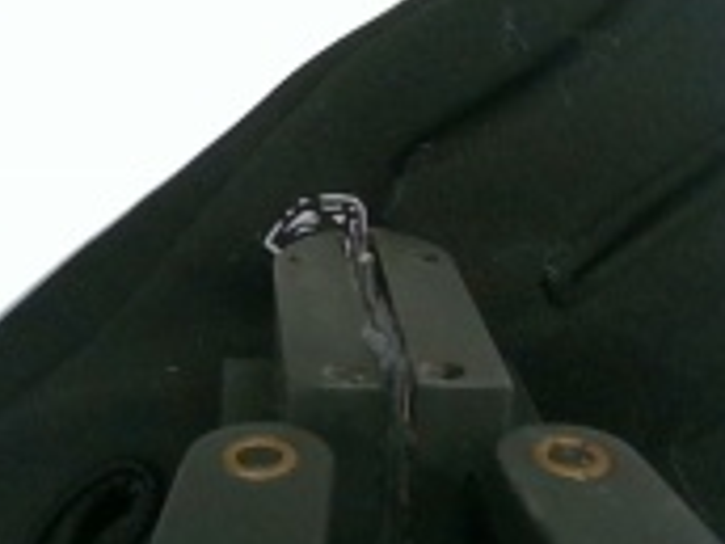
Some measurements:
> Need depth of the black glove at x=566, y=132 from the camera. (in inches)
6.6 inches
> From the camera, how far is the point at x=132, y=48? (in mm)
205 millimeters
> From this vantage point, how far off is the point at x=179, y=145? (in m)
0.193 meters
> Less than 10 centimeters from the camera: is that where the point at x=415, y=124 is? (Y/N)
N
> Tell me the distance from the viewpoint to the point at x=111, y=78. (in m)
0.202 meters
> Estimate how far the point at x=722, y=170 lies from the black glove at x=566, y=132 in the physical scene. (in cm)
2.8 centimeters
